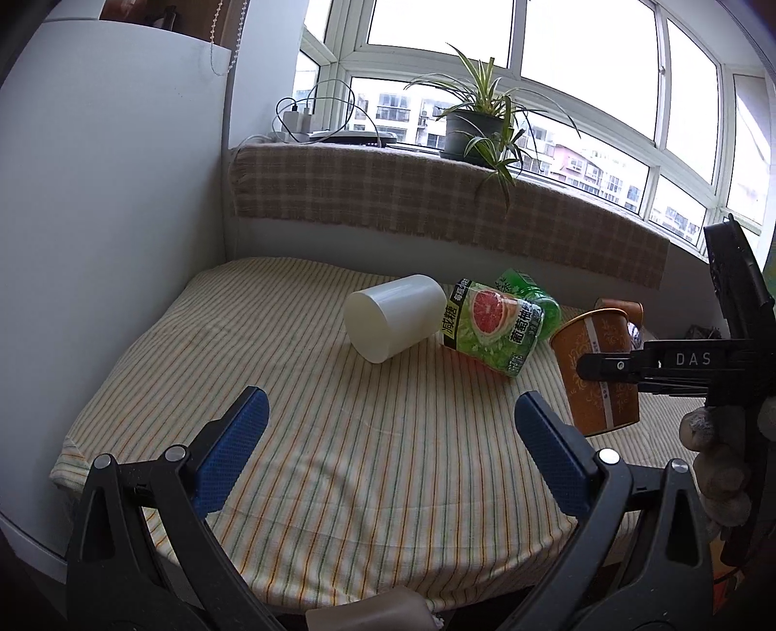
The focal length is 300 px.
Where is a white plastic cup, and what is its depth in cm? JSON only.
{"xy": [393, 318], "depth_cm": 26.5}
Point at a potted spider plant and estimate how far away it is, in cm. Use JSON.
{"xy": [478, 129], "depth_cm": 47.4}
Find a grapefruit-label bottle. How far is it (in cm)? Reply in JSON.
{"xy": [493, 328], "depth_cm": 26.8}
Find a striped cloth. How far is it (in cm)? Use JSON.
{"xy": [340, 437], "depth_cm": 21.6}
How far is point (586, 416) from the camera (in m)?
0.159
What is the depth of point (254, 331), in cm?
30.4
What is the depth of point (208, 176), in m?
0.402
